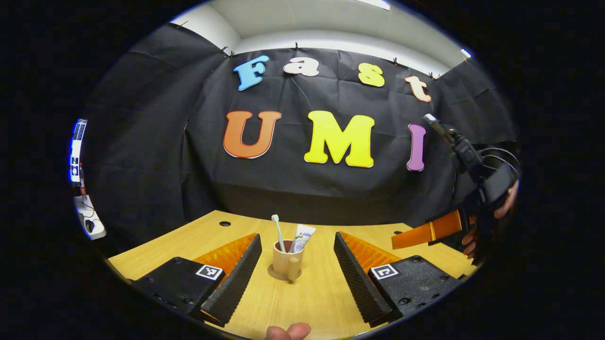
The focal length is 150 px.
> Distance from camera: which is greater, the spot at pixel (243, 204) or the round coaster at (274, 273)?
Looks like the spot at pixel (243, 204).
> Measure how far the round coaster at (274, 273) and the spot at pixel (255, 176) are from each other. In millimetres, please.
The distance is about 489 millimetres.
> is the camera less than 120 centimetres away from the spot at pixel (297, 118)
Yes
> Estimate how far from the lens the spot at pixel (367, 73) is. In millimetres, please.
About 666 millimetres from the camera.
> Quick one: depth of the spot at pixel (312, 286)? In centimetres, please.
About 26.3 centimetres.
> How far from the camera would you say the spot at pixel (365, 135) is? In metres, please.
0.670 metres from the camera.
